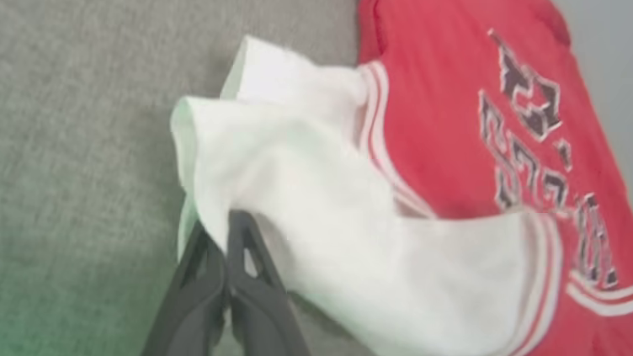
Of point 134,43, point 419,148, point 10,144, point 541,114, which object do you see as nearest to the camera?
point 10,144

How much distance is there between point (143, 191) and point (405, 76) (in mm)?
120

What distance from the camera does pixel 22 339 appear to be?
76mm

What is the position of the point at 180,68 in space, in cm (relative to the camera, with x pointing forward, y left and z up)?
(11.4, 3.9, 3.2)

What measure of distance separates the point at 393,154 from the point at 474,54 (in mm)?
113

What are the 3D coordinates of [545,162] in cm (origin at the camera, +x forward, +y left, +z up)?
(27.1, -13.2, 1.0)

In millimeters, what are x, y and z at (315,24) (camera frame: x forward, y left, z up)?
(162, 1, 60)

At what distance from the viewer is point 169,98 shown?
0.109 metres

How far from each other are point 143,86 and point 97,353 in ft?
0.221

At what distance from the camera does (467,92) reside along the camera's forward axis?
0.712ft

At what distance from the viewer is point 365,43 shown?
0.176m

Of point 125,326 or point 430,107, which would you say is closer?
point 125,326

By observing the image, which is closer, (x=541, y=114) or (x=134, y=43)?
(x=134, y=43)

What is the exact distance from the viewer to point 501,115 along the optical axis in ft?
0.791

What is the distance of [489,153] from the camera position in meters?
0.216

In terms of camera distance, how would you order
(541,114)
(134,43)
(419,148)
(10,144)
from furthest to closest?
(541,114) > (419,148) > (134,43) > (10,144)

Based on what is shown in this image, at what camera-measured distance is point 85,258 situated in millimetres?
86

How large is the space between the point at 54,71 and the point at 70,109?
0.43 inches

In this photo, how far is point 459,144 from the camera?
7.69 inches

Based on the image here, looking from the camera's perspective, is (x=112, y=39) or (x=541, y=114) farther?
(x=541, y=114)

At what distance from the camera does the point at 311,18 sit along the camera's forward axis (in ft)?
0.533
